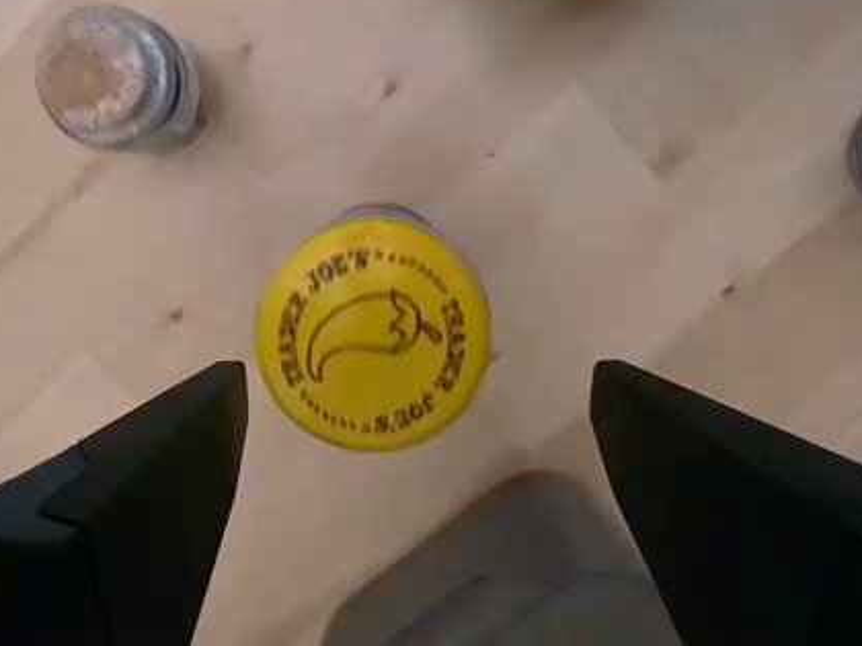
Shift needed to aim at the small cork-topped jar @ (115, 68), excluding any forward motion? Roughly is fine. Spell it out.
seventy-four millimetres left, then forty-nine millimetres up

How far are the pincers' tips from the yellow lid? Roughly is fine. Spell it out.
twenty-six millimetres

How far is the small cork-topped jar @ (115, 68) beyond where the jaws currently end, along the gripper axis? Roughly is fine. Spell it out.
ninety millimetres

